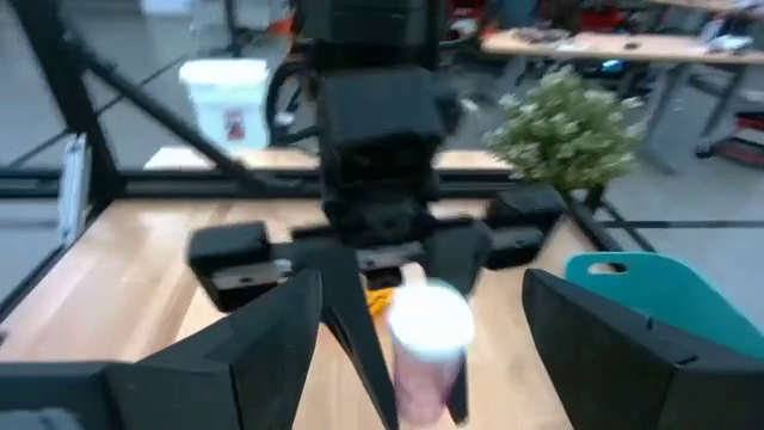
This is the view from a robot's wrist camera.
From the end effector fingertips to the pink bottle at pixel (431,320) it is 1.8 cm.
